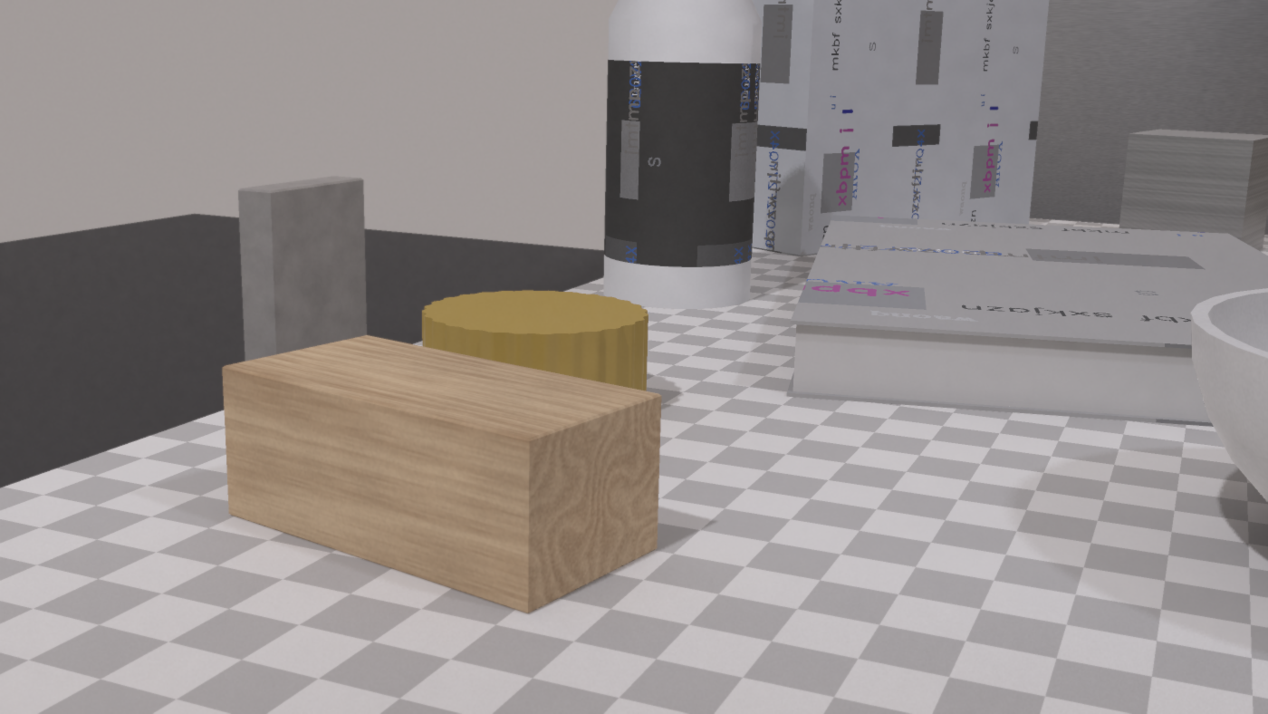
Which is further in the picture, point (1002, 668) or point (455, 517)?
point (455, 517)

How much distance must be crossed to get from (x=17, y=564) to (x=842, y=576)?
145mm

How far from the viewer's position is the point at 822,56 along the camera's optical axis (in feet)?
1.937

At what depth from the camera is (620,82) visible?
47.4 cm

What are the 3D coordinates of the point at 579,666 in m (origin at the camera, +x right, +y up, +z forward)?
(-0.008, -0.047, 0.204)

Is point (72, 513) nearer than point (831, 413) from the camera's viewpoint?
Yes

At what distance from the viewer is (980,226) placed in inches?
22.03

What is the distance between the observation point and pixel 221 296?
4.385m

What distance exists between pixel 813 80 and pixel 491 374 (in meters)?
0.371

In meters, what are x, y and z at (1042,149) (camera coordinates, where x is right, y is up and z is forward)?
(0.567, 0.289, 1.883)

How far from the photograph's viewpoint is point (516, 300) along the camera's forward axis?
357 mm

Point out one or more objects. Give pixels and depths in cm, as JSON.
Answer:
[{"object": "block", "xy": [446, 465], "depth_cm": 22.7}]

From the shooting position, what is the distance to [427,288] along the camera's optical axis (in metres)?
4.616

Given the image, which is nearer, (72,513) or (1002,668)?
(1002,668)

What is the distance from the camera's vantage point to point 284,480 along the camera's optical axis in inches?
9.92

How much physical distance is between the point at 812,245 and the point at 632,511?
0.384 m

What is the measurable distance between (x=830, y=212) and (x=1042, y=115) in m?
1.375

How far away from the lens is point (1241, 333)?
0.919 ft
